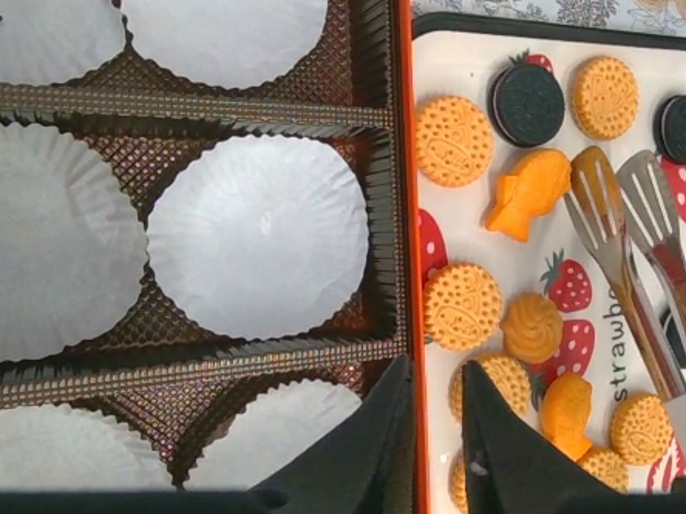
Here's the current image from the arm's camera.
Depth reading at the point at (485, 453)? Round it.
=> approx. 4 inches
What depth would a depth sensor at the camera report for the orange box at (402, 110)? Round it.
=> approx. 12 inches
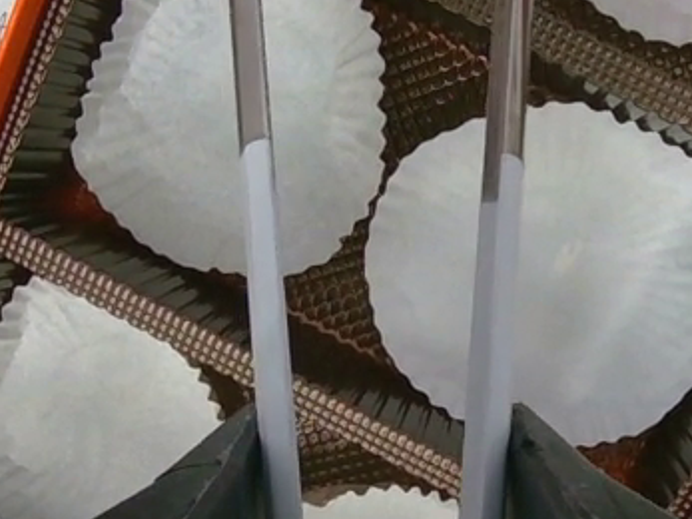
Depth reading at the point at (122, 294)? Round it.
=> approx. 9 inches
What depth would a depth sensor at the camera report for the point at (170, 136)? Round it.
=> approx. 10 inches
